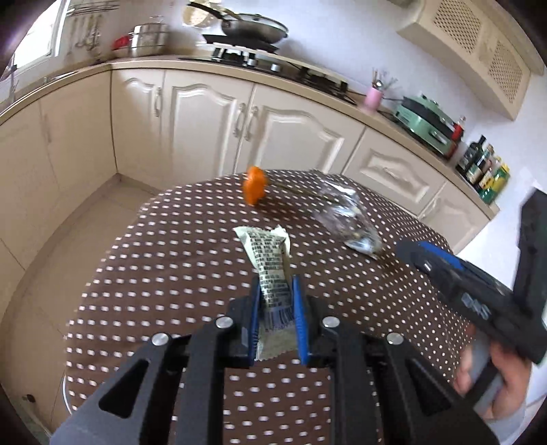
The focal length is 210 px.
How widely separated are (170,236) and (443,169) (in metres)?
0.91

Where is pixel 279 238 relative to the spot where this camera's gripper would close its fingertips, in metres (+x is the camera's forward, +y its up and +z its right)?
(-0.002, 0.029, 0.003)

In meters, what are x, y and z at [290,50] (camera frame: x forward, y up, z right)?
(0.881, 1.004, 0.087)

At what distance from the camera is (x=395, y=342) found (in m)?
0.06

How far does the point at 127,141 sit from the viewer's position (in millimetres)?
886

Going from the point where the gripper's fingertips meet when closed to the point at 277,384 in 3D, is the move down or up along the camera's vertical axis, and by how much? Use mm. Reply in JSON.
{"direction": "down", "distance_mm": 77}

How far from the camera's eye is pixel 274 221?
0.758ft

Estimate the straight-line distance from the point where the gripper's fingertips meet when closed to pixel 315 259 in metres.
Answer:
0.09

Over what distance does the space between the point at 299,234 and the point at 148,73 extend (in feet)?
3.21

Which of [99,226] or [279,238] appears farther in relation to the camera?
[99,226]

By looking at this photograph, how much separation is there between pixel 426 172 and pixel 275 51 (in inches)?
39.98

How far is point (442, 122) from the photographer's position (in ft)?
1.88

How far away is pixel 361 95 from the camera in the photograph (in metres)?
0.95

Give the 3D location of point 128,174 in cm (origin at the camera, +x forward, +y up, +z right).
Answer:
(105.6, 33.6, -91.5)

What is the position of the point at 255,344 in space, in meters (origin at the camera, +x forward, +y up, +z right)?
(0.072, -0.044, -0.007)

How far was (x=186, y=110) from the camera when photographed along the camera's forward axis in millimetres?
725

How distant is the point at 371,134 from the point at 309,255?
63.0 cm

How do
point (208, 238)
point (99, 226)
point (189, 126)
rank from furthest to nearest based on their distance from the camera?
point (99, 226), point (189, 126), point (208, 238)

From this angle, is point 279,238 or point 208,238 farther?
point 208,238

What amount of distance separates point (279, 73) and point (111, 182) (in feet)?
3.86

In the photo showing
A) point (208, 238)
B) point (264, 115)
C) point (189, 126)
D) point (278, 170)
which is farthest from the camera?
point (189, 126)

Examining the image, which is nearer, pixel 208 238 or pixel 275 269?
pixel 275 269

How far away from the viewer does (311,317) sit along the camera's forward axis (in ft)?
0.27

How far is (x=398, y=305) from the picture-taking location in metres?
0.20

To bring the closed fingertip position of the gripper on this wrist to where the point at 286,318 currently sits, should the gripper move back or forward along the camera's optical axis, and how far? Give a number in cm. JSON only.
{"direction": "back", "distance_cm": 3.0}

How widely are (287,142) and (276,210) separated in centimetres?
58.2

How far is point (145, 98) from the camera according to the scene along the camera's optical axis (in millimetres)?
699
